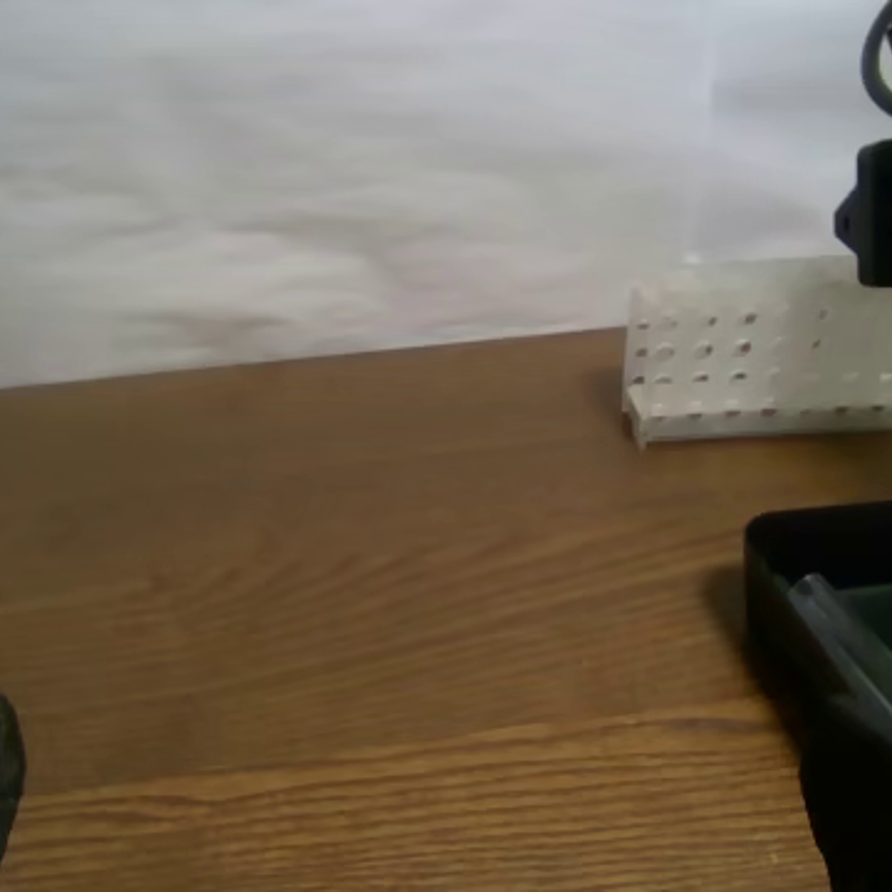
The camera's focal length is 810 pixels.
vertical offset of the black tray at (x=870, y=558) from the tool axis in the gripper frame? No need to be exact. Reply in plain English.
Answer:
In the gripper's own frame, the vertical correction needed to align with the black tray at (x=870, y=558) is 13 centimetres down.
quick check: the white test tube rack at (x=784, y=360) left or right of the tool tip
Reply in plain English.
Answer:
To reach the white test tube rack, the hand has to go right.
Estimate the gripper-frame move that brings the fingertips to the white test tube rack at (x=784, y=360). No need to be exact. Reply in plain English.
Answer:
The fingertips will meet the white test tube rack at (x=784, y=360) after a gripper-frame move of 20 centimetres to the right, 9 centimetres down and 38 centimetres forward.
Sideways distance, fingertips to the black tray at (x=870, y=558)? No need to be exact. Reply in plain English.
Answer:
Measured sideways from the fingers, the position of the black tray is 19 centimetres to the right.
